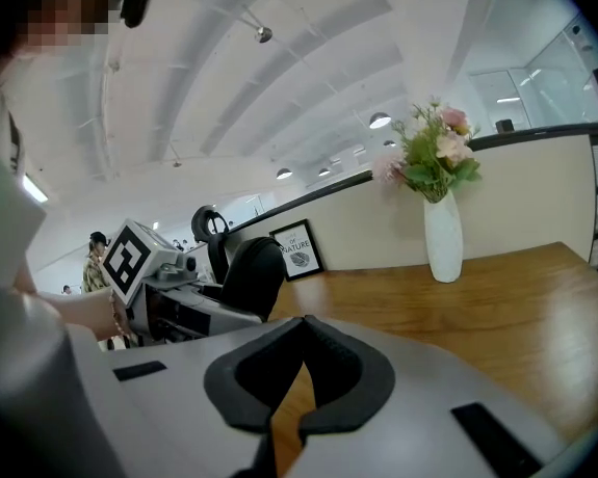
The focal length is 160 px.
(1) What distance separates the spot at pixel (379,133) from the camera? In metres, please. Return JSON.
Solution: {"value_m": 4.319}
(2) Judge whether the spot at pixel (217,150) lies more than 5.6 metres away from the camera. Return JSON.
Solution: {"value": false}
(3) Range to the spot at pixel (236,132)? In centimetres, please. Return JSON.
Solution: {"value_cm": 364.2}
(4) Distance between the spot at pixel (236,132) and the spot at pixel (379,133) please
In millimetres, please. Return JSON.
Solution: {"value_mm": 4474}
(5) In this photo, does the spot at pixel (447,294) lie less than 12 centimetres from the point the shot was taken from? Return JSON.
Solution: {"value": false}
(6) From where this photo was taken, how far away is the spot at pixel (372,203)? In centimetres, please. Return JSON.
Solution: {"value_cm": 41.0}
